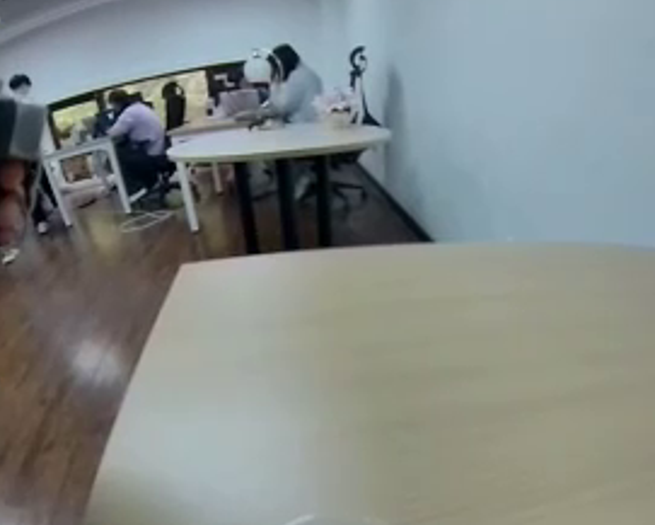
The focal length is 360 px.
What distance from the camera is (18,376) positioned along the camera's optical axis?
1392 mm

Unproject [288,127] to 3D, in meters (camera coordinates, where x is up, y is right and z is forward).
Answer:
(0.700, -0.193, 1.917)

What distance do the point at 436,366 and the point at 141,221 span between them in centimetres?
349.7

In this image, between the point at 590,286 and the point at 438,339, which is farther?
the point at 590,286

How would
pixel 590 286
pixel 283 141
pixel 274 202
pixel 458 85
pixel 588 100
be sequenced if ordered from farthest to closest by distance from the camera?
pixel 274 202 > pixel 458 85 > pixel 283 141 > pixel 588 100 > pixel 590 286

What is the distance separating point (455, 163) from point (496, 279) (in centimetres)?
158.1

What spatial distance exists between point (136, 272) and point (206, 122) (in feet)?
3.99

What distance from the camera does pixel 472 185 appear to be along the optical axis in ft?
5.52

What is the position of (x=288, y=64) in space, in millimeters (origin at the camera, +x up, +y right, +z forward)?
(1425, -264, 2602)

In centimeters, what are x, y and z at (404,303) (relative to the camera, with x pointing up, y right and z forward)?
(-4.1, 8.1, 37.8)

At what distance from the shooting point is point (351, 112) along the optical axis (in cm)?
176.5

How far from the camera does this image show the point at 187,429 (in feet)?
0.78

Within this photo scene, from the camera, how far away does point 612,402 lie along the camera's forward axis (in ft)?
0.79

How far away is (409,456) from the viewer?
21.2cm

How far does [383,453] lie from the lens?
0.703 feet

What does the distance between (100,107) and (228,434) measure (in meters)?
6.01

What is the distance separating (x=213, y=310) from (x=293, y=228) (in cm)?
128.6

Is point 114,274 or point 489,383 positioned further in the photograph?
point 114,274

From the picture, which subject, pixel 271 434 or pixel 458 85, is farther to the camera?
pixel 458 85

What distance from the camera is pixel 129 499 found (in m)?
0.18

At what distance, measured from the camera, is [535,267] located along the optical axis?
452 millimetres

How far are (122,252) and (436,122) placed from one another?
7.571ft

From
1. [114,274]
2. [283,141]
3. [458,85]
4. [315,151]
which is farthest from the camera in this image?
[114,274]
